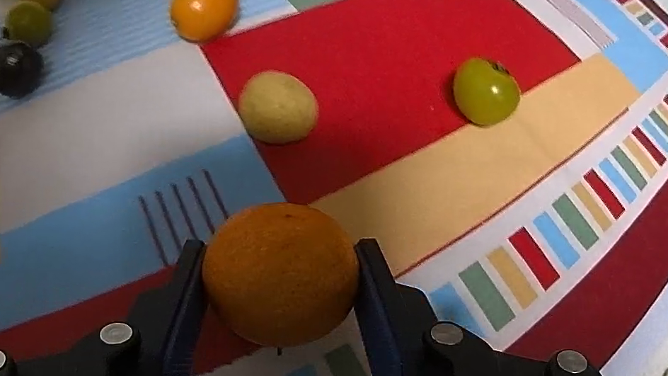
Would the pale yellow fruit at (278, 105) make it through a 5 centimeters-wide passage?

Yes.

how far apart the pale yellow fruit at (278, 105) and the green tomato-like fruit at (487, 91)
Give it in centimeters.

About 8.4 centimeters.

